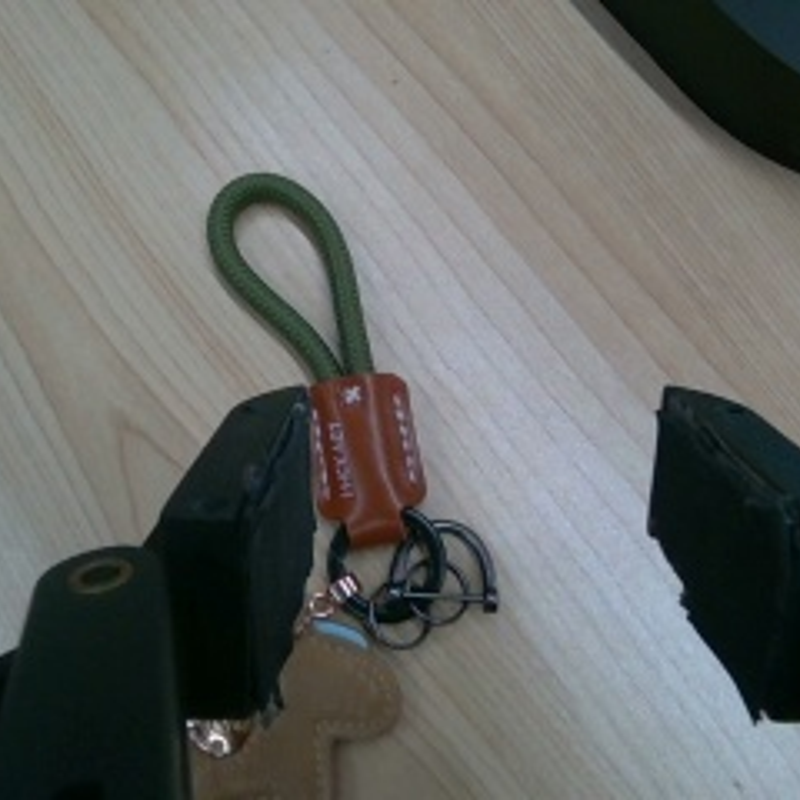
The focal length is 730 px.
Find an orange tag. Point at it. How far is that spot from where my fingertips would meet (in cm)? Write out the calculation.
Where the fingertips would meet: pixel (478, 455), depth: about 11.2 cm
Orange tag: pixel (371, 485), depth: about 16.8 cm
Forward = object depth - fingertip depth = 16.8 - 11.2 = 5.6 cm
Right of the fingertips: about -2.0 cm
Down from the fingertips: about 1.1 cm
Distance = sqrt(forward^2 + right^2 + down^2) = sqrt(5.6^2 + (-2.0)^2 + 1.1^2) = 6.0 cm
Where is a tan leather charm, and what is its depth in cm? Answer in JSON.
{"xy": [338, 678], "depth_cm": 16.2}
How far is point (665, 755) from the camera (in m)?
0.165
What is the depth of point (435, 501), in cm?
17.8
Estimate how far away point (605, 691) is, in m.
0.168
